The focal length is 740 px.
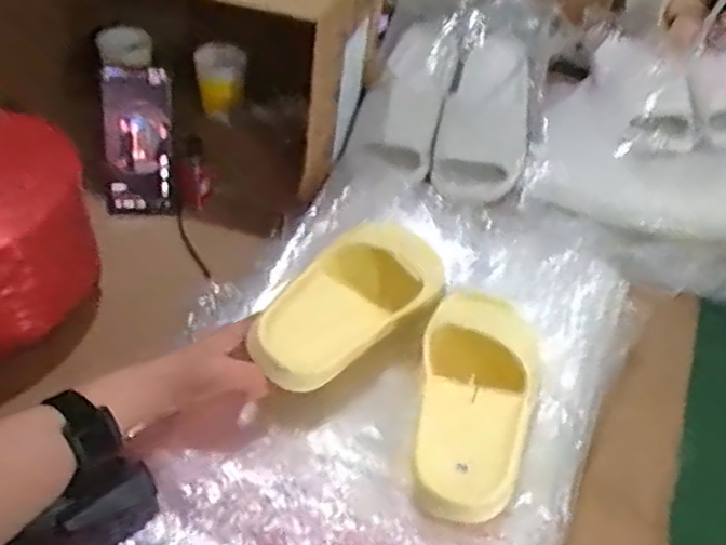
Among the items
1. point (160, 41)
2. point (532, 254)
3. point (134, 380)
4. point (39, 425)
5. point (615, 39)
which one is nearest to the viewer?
point (39, 425)

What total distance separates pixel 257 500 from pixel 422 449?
0.431 ft

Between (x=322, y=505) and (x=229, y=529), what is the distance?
0.070 metres

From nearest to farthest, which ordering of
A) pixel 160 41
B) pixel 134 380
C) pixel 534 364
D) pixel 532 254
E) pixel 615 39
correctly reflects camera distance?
pixel 134 380
pixel 534 364
pixel 532 254
pixel 160 41
pixel 615 39

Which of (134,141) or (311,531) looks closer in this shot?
(311,531)

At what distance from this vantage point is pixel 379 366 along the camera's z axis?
0.641m

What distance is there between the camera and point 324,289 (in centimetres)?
61.9

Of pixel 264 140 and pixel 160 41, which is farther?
pixel 160 41

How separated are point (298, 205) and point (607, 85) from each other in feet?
1.730

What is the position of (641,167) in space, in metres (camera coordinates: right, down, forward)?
(0.359, -0.136, 0.949)

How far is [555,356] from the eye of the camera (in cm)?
66.5

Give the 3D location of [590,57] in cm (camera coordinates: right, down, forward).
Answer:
(34.4, -32.4, 111.3)

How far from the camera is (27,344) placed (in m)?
0.638

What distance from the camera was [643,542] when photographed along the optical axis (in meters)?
0.577

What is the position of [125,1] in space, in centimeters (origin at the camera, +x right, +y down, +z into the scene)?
(-26.2, -29.9, 81.4)

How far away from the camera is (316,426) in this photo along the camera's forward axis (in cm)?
60.1

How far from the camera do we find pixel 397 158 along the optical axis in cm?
87.0

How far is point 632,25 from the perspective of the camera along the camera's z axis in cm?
235.9

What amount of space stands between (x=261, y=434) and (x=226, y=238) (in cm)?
32.1

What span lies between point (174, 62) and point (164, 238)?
0.856 feet

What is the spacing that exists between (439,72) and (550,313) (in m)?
0.354

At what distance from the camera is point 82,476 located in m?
0.528

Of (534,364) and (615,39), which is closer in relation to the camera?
(534,364)
